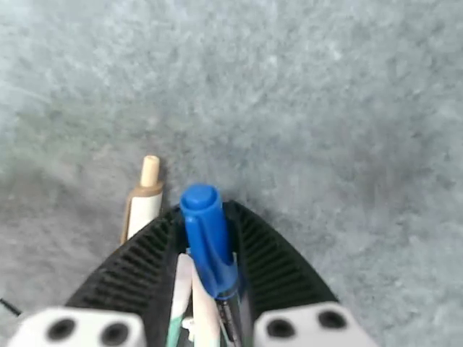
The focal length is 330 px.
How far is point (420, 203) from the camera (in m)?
0.12
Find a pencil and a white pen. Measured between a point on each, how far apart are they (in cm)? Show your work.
Pencil: at (141, 202), depth ≈ 12.5 cm
White pen: at (181, 285), depth ≈ 12.9 cm
Gap in the image plane ≈ 3.6 cm
Depth gap = 12.9 - 12.5 = 0.4 cm
Straight-line distance = sqrt(gap in the image plane^2 + depth gap^2) = sqrt(3.6^2 + 0.4^2) = 3.6 cm
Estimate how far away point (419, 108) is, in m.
0.11
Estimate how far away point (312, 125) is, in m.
0.12
